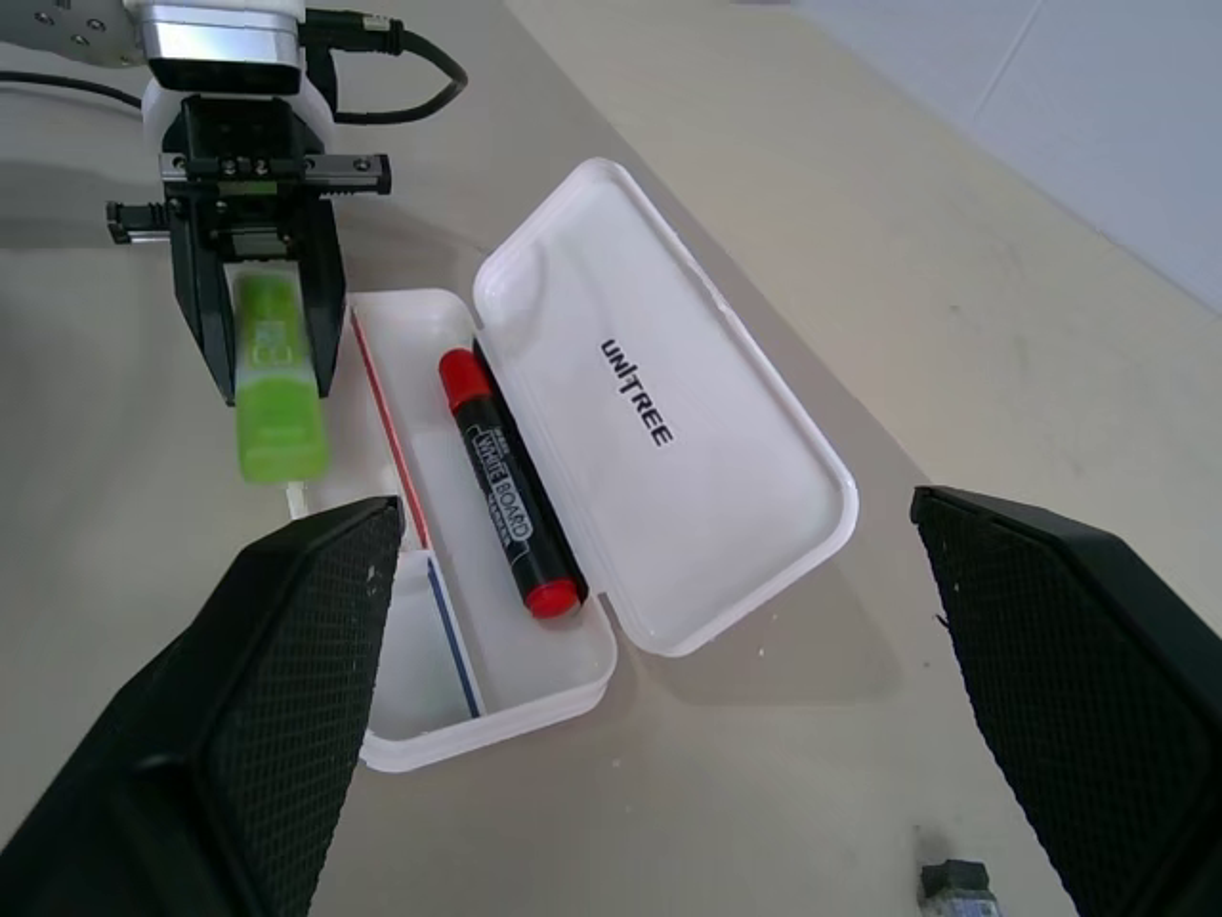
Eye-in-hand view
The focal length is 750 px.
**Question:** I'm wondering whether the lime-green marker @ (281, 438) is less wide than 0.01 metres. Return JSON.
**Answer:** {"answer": false}

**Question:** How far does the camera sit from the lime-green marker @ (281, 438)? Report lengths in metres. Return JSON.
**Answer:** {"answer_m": 0.252}

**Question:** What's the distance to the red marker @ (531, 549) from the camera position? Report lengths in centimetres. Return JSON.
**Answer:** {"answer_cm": 25.6}

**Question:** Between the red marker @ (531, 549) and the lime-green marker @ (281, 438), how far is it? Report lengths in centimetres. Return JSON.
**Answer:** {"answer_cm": 9.2}

